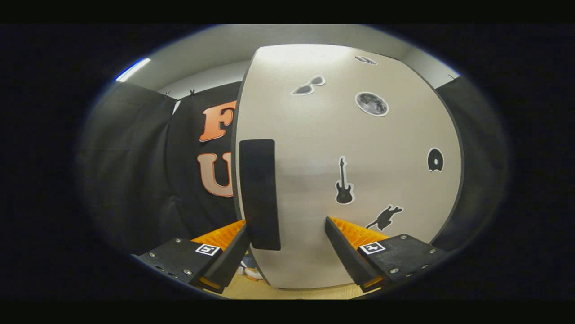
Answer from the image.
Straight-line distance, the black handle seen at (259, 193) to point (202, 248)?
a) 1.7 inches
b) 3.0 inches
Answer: b
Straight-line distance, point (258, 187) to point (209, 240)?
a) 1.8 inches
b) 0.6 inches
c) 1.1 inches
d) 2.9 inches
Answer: d
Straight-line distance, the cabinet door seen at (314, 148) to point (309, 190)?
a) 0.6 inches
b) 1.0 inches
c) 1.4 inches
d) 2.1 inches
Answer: d
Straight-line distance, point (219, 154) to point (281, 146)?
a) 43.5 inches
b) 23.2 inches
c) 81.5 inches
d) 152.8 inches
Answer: b
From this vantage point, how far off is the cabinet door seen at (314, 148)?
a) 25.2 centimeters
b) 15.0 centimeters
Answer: b
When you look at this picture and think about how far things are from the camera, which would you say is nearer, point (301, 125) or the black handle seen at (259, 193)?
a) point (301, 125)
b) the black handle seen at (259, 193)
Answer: b
